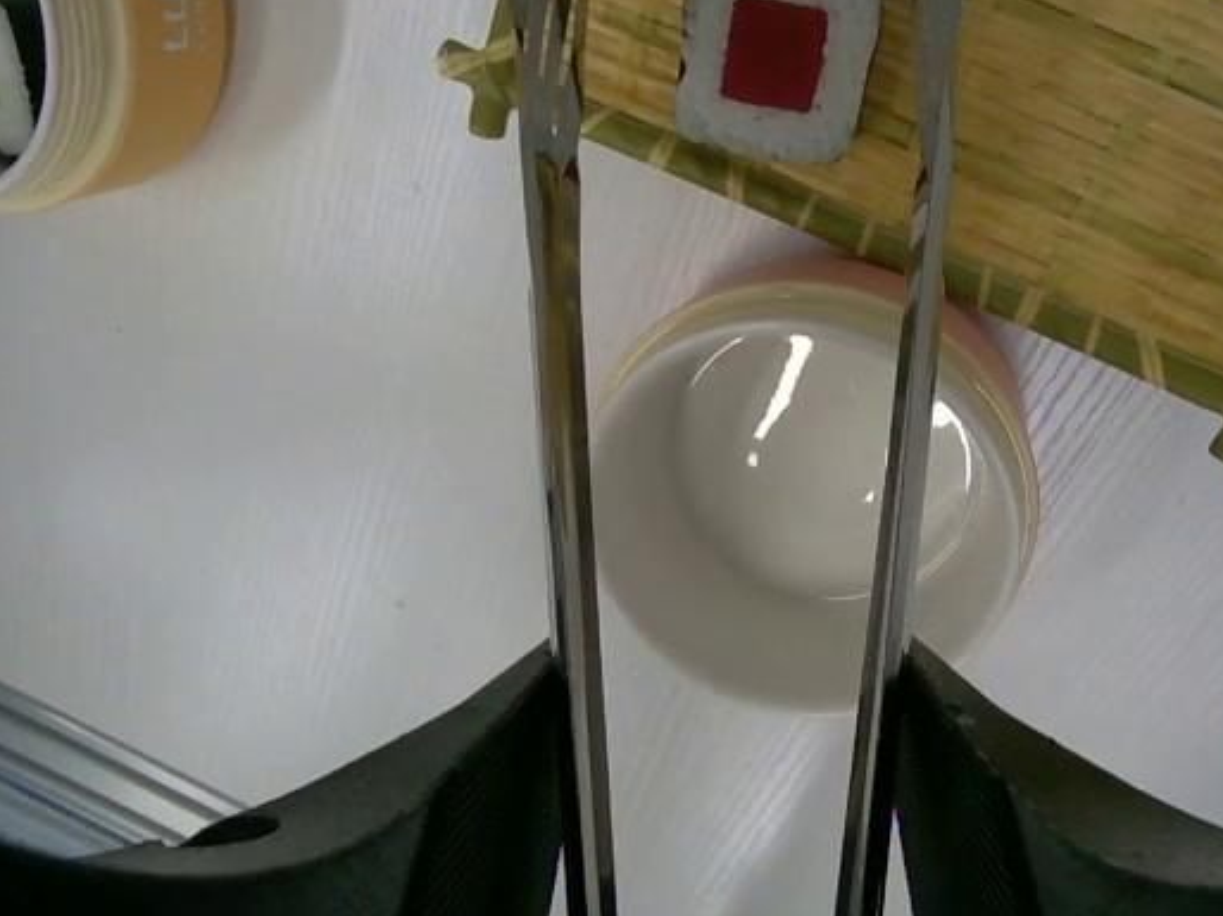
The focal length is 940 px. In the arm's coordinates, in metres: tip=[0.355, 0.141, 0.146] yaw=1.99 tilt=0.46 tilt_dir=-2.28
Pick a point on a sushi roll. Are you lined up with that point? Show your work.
Sushi roll: at (779, 48)
Going straight down, the gripper lands at: (827, 394)
Gap right in the image ≈ -0.010 m
Gap up in the image ≈ 0.085 m
Image right, in the arm's axes = (cos(yaw), sin(yaw)) = (cos(1.99), sin(1.99)) = (-0.407, 0.913)
Image up, in the arm's axes = (-sin(yaw), cos(yaw)) = (-0.913, -0.407)
Move = gap right × image right + gap up × image up = -0.010 × (-0.407, 0.913) + 0.085 × (-0.913, -0.407) = (-0.074, -0.044) m
Target = tip + move = (0.355, 0.141) + (-0.074, -0.044) = (0.281, 0.097) m
Distance to move = √((-0.074)² + (-0.044)²) = 0.086 m
Lined up (within 0.02 m)? 0.086 ≥ 0.02, so no
